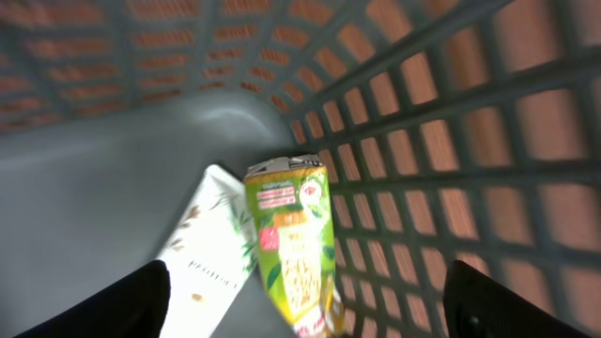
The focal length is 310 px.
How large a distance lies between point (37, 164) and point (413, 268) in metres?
0.235

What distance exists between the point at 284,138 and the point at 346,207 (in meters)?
0.077

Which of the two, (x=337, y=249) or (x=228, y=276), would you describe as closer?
(x=228, y=276)

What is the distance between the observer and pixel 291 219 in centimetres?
18.4

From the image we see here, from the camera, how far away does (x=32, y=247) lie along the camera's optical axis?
0.182 meters

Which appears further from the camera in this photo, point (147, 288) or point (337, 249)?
point (337, 249)

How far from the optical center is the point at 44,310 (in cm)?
18.2

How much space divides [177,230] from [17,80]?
0.383 ft

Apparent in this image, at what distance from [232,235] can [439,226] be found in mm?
132

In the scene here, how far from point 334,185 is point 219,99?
0.108 meters

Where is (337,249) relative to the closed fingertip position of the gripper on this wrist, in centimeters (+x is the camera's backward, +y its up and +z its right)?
(-14.1, -2.8, 2.9)

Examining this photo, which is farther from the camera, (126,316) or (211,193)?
(211,193)

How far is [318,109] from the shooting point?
19.6 cm

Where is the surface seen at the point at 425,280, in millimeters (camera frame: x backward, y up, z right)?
(-174, -63, 71)

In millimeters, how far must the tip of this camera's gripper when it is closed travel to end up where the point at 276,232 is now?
92

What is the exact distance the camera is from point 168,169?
21.7cm

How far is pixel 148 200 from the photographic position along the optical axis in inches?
8.28

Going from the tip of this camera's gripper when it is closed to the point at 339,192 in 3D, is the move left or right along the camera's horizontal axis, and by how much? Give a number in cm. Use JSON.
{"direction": "right", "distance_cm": 2.7}

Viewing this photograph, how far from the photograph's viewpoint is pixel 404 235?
6.99 inches

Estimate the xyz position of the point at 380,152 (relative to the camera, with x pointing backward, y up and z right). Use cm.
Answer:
(-17.0, 1.0, 4.4)

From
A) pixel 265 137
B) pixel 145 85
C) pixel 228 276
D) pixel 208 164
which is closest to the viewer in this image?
pixel 145 85

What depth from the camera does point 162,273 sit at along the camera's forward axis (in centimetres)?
9.2

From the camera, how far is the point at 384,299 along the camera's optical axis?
206mm

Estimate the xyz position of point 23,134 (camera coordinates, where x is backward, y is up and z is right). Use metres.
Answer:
(-0.180, 0.021, -0.166)

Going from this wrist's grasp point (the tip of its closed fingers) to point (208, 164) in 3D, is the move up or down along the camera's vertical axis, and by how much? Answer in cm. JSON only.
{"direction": "up", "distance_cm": 3.8}

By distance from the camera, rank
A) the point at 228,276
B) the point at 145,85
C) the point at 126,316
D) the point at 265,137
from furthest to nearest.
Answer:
1. the point at 265,137
2. the point at 228,276
3. the point at 145,85
4. the point at 126,316

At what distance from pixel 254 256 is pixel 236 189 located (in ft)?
0.165
